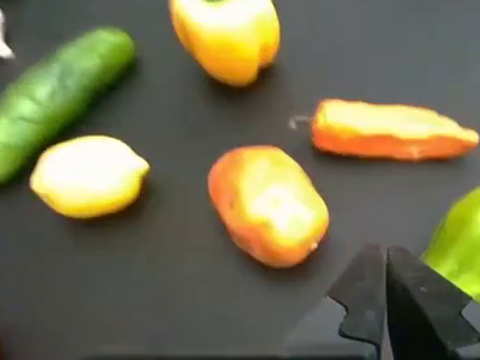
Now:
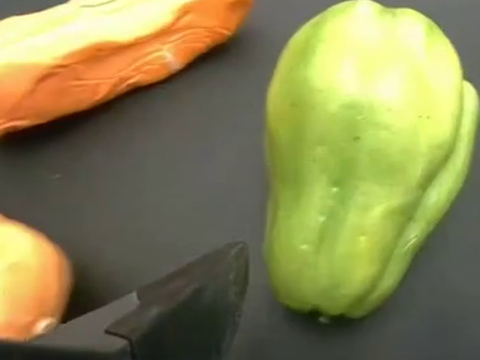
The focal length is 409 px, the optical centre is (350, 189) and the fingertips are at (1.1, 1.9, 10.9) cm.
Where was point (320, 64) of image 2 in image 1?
out of view
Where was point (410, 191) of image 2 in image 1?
out of view
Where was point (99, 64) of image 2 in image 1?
[383, 142]
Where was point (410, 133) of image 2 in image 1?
out of view
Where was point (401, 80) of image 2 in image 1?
out of view
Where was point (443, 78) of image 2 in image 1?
out of view
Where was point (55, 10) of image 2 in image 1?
[379, 109]
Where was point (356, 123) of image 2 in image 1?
out of view
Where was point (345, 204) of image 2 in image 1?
[458, 276]
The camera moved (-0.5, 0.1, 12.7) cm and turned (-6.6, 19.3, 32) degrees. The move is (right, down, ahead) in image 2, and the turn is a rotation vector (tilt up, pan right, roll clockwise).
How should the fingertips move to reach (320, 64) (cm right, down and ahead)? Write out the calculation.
Same point in image 1: out of view, so can't triangulate
Estimated depth: about 11.4 cm
Right of the camera = (x - centre x) * depth / focal length = (320 - 350) * 11.4 / 409 = -0.8 cm
Down from the camera = (y - centre y) * depth / focal length = (64 - 189) * 11.4 / 409 = -3.5 cm
Offset = (right, down, depth) - fingertips = (-0.8, -3.5, 11.4) - (1.1, 1.9, 10.9) = (-1.9, -5.4, 0.5) cm
Would the fingertips close on that exact spot? no
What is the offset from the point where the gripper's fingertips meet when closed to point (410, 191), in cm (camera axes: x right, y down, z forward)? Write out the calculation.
Same point in image 1: out of view, so can't triangulate
Estimated depth: about 11.6 cm
Right of the camera = (x - centre x) * depth / focal length = (410 - 350) * 11.6 / 409 = 1.7 cm
Down from the camera = (y - centre y) * depth / focal length = (191 - 189) * 11.6 / 409 = 0.1 cm
Offset = (right, down, depth) - fingertips = (1.7, 0.1, 11.6) - (1.1, 1.9, 10.9) = (0.6, -1.8, 0.7) cm
Would the fingertips close on that exact spot? maybe
